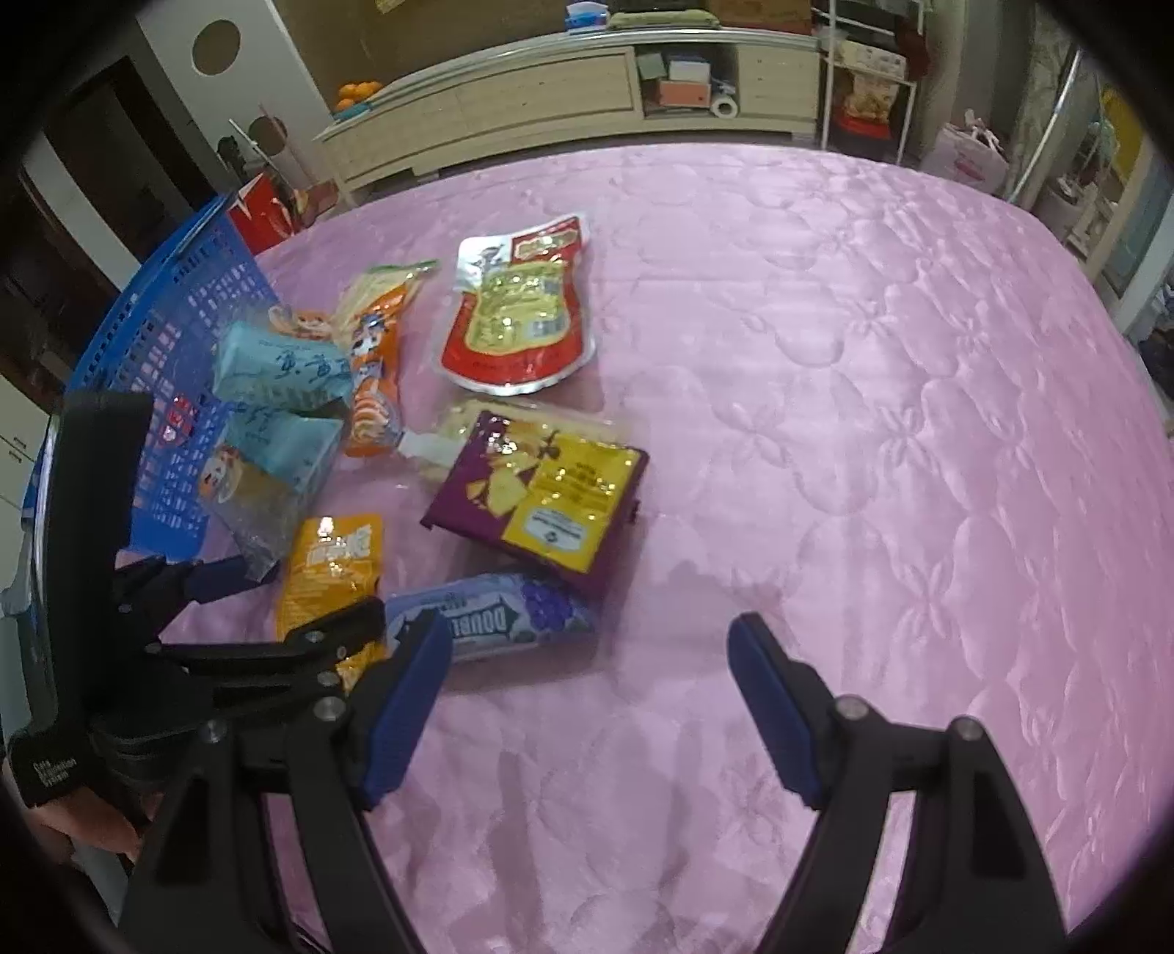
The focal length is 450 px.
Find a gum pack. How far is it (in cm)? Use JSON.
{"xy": [500, 617], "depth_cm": 14.7}
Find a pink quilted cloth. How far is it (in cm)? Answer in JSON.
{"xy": [844, 412], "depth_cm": 16.9}
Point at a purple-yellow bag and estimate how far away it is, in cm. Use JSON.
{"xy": [544, 492], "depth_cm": 15.5}
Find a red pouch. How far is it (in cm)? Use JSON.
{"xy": [522, 316], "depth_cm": 20.8}
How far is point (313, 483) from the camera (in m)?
0.194
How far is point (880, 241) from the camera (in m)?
0.207
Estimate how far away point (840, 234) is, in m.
0.214
